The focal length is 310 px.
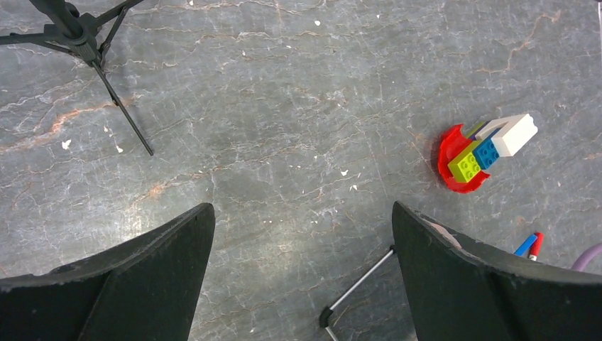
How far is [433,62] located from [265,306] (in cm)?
42.6

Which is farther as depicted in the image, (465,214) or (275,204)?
(465,214)

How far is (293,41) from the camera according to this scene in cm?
39.4

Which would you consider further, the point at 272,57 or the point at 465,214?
the point at 465,214

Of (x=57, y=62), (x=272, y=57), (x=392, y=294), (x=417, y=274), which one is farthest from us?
(x=392, y=294)

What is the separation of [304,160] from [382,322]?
0.254m

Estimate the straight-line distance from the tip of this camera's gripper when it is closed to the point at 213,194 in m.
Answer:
0.232

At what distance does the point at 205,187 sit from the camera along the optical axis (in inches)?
13.89

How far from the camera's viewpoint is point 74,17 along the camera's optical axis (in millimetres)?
246

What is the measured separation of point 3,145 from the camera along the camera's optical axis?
291mm

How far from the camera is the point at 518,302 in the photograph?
61mm

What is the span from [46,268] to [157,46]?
25.4cm

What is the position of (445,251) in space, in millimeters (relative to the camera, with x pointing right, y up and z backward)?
(42, -24, -91)

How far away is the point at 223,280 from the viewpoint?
1.173ft

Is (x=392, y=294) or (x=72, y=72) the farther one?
(x=392, y=294)

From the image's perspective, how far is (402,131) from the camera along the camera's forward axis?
449 millimetres

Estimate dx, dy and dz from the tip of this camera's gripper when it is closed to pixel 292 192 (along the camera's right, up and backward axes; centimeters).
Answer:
(-1.5, -0.7, -23.9)

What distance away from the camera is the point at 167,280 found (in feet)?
0.321

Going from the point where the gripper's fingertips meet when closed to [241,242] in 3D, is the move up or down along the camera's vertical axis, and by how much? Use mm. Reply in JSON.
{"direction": "down", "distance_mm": 66}

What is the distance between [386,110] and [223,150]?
0.235 meters

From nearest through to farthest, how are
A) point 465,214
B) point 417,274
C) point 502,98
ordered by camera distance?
point 417,274, point 465,214, point 502,98

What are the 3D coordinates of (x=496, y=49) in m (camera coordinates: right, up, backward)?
(0.327, 0.209, -0.521)

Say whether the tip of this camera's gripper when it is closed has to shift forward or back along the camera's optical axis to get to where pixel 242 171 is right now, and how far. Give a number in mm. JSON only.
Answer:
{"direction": "forward", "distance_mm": 219}

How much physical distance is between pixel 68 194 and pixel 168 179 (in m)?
0.095

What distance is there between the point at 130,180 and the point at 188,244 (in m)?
0.256

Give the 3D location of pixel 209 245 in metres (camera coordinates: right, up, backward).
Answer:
(-0.044, -0.034, -0.139)

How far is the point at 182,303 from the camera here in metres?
0.109
